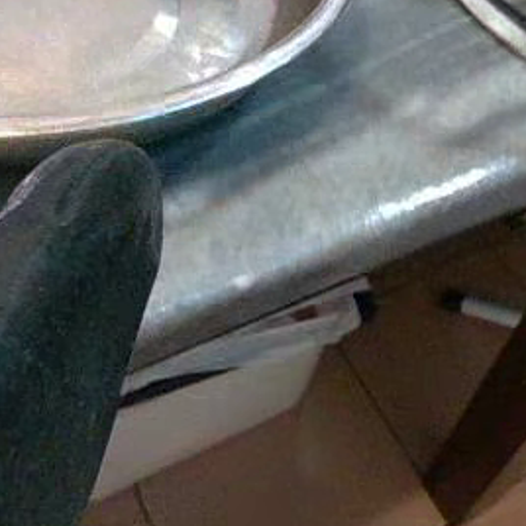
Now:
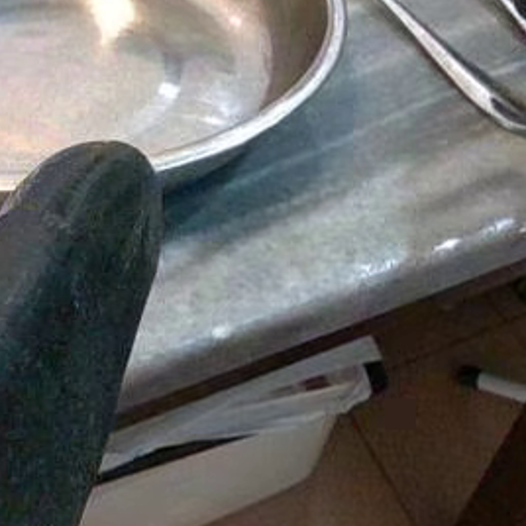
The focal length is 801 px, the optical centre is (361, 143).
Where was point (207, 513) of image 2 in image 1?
[199, 441]
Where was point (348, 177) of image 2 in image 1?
[365, 112]
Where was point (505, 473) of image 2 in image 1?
[494, 396]
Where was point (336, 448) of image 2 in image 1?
[324, 374]
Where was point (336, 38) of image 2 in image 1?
out of view
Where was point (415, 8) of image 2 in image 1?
out of view
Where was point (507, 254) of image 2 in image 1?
out of view
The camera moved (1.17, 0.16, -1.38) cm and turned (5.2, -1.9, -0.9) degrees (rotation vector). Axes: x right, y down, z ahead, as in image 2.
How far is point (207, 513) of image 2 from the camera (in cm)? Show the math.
In image 1: (199, 441)
Lens distortion: small
Corrected for the turn = (199, 441) rotated by (-5.2, 1.9, 0.9) degrees = (215, 522)
Disparity in y = 522 - 513 = 9 px, too small to triangulate
Depth by eye ≈ 79.9 cm
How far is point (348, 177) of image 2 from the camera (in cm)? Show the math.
In image 1: (365, 112)
Lens distortion: small
Corrected for the turn = (365, 112) rotated by (-5.2, 1.9, 0.9) degrees = (392, 185)
Disparity in x = 392 - 348 = 44 px
Pixels from centre = 392 - 361 = 31 px
Depth = (focal length × move right - pixels from centre × move ahead) / disparity = (801 × 1.17 - 31 × (-1.38)) / 44 = (937.17 - (-42.78)) / 44 = 979.95 / 44 = 22.3 cm
